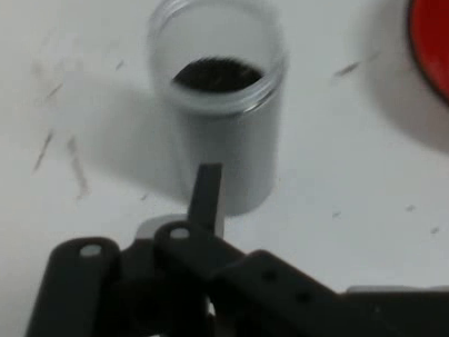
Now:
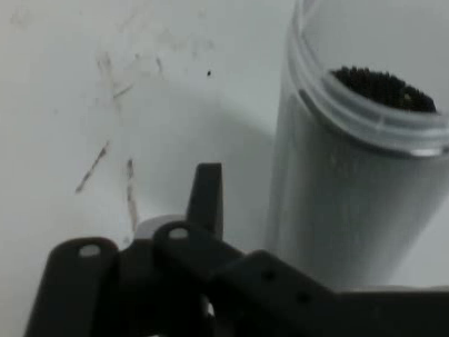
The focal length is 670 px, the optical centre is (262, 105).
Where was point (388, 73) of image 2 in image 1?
[230, 58]
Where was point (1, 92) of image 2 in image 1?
out of view
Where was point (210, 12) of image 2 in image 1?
[112, 17]
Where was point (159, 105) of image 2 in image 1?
[85, 96]
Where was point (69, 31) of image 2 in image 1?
[4, 50]
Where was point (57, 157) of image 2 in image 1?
[14, 148]
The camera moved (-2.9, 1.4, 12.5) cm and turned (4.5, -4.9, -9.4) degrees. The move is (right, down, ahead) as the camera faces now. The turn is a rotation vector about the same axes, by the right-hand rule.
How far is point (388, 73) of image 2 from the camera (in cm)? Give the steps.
Same point in image 1: (230, 58)
Lens distortion: small
Corrected for the turn = (230, 58) rotated by (-4.5, 4.9, 9.4) degrees = (291, 111)
Shift in x = 291 - 388 = -97 px
Pixels from centre = 291 - 262 = 29 px
Depth = (focal length * move right - pixels from centre * move ahead) / shift = (670 * (-2.9) - 29 * 12.5) / (-97) = (-1943 - 362.5) / (-97) = -2305.5 / (-97) = 23.8 cm
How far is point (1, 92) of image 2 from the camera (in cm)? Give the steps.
Same point in image 1: out of view, so can't triangulate
Depth by eye: about 35.8 cm
